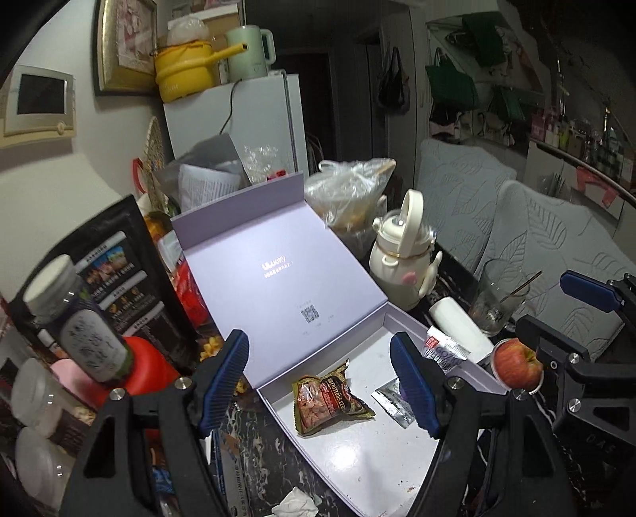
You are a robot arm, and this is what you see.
pixel (429, 288) compared to pixel (157, 206), nearer - Pixel (429, 288)
pixel (167, 340) camera depth - 27 centimetres
pixel (215, 220) camera distance - 33 centimetres
pixel (157, 206) distance from pixel (186, 326) - 30 centimetres
pixel (393, 100) → pixel (177, 319) length - 221 centimetres
pixel (177, 319) camera distance - 29 centimetres
farther target (pixel (186, 326), pixel (393, 100)) - Pixel (393, 100)
